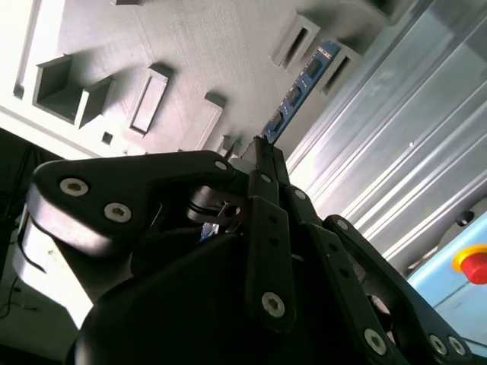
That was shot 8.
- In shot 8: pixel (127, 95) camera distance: 9.8 inches
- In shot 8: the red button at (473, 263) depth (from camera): 10.5 inches
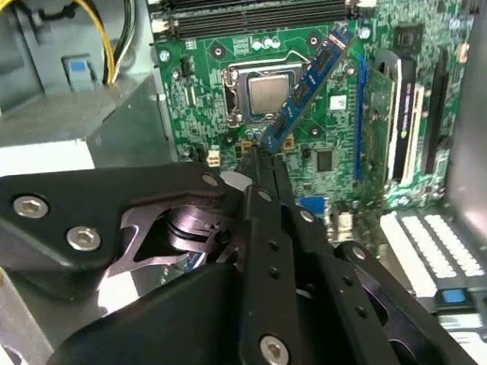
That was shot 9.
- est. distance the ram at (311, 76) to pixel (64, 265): 5.7 inches
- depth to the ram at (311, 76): 7.0 inches
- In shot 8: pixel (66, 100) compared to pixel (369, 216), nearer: pixel (66, 100)
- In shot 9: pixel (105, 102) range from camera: 9.5 inches
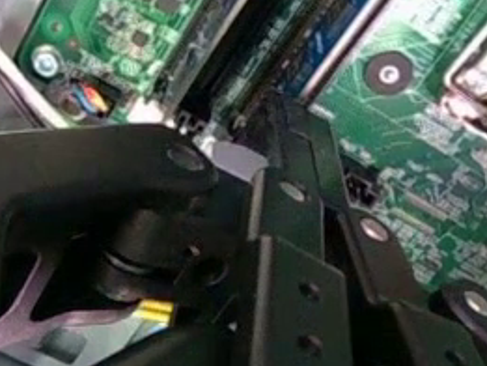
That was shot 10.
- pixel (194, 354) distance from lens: 3.4 inches
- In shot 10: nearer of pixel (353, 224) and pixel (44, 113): pixel (353, 224)
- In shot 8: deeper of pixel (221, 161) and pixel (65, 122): pixel (65, 122)
